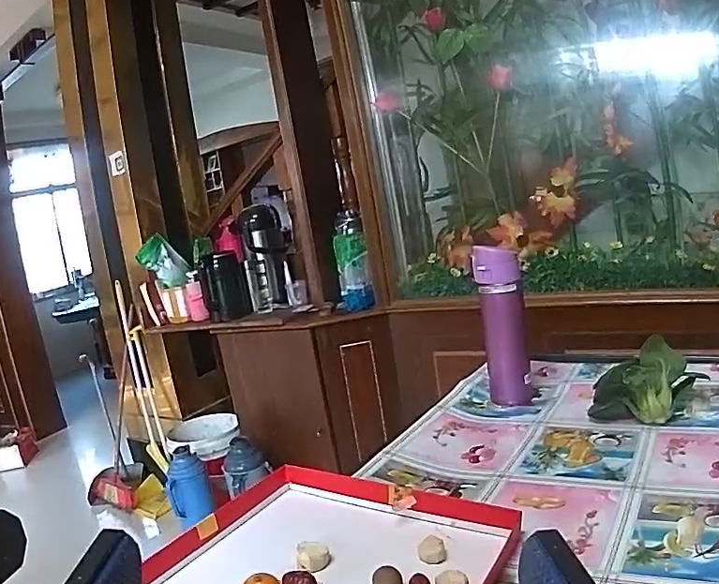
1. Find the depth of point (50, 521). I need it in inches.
The depth is 84.0 inches.
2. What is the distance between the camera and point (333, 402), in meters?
It's roughly 1.806 meters from the lens.
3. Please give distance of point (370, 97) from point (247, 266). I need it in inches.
Best guess: 29.4 inches.
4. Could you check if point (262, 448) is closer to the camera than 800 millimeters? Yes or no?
No
